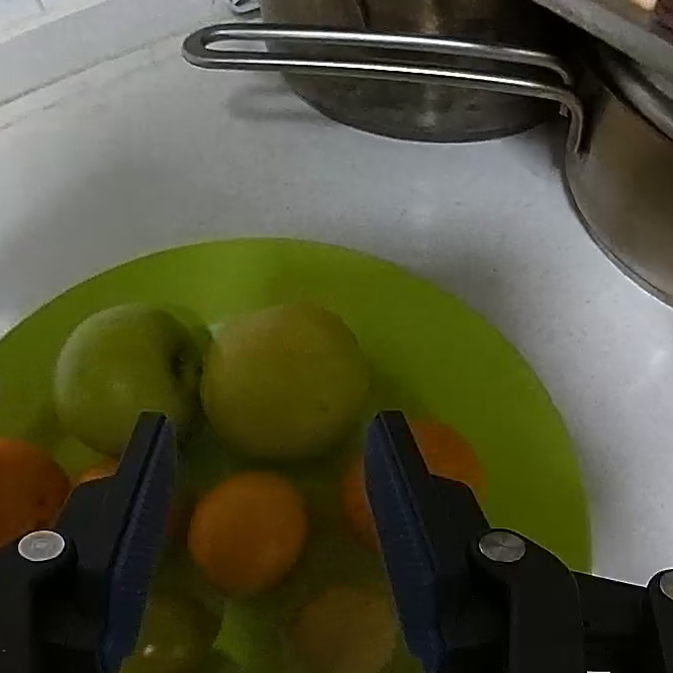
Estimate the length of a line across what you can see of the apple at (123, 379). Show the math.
Physical size ≈ 4.6 cm
Endpoints: (54, 372), (198, 387)
Size in pixels = sqrt((198 - 54)^2 + (387 - 372)^2) = 145 px
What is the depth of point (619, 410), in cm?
19.4
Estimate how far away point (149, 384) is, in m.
0.18
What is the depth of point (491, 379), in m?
0.19
